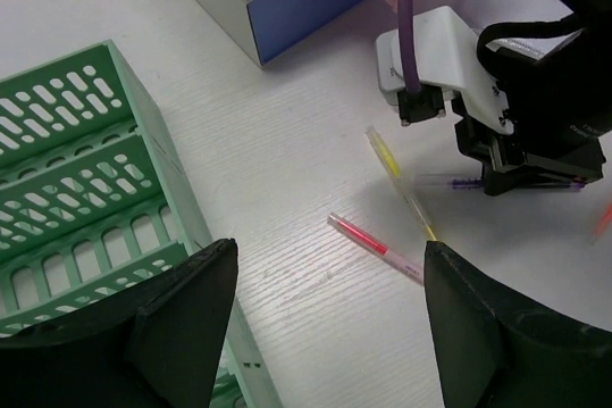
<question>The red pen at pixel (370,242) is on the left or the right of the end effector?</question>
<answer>right</answer>
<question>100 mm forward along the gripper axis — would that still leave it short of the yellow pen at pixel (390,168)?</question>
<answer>Yes.</answer>
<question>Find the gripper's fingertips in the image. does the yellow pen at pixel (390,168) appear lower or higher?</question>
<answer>Higher.</answer>
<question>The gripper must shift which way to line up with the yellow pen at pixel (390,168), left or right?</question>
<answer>right</answer>
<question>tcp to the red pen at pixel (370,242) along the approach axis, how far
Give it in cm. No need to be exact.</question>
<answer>11</answer>
